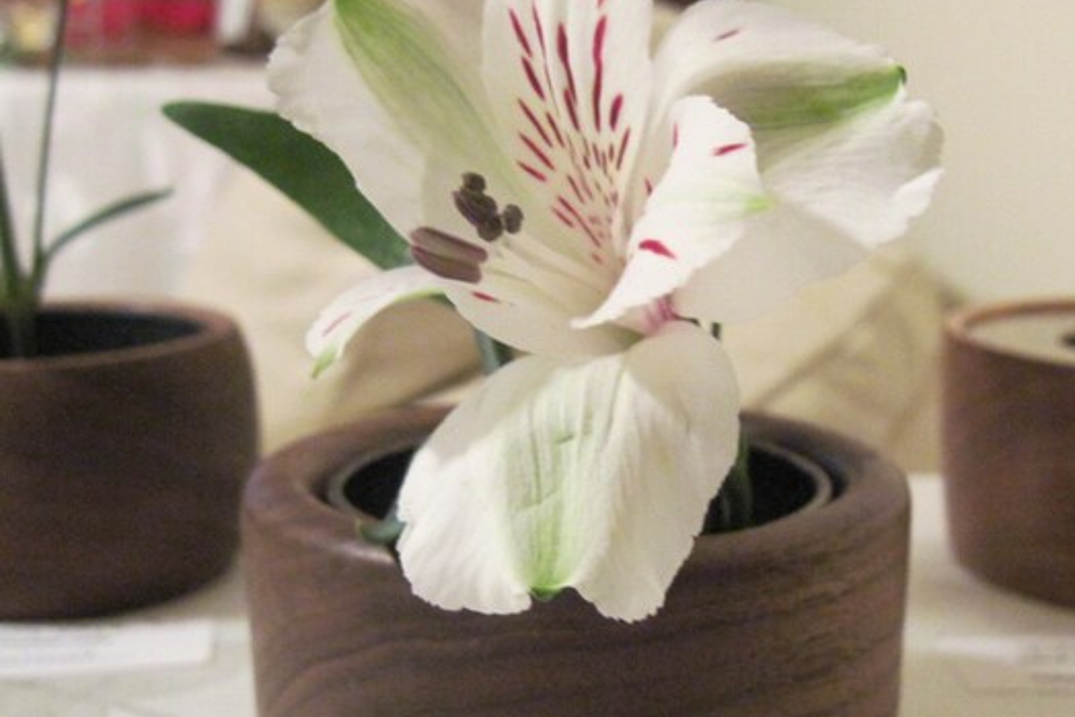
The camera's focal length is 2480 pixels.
How far from the camera would you say the white flower petal seen at column 574, row 62 is? In centimeters, please. Roughly is fine.
Answer:
27 cm
Taking depth into account, what's the distance between the white flower petal seen at column 574, row 62 and the white alstroemeria flower seen at column 584, row 227? In centimeters, please. Roughly is fine.
Answer:
2 cm
